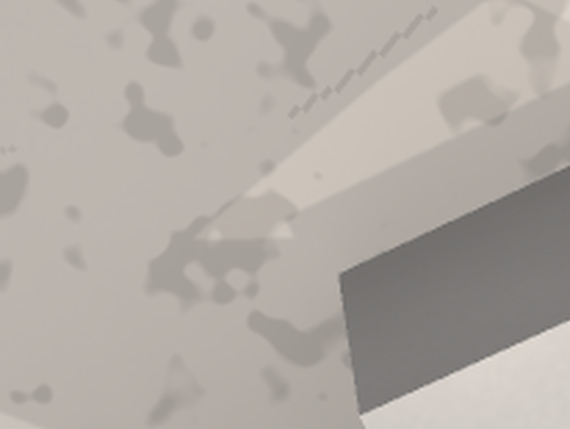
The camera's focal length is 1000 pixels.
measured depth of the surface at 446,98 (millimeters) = 93
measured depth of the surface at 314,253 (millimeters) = 95
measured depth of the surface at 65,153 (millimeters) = 94
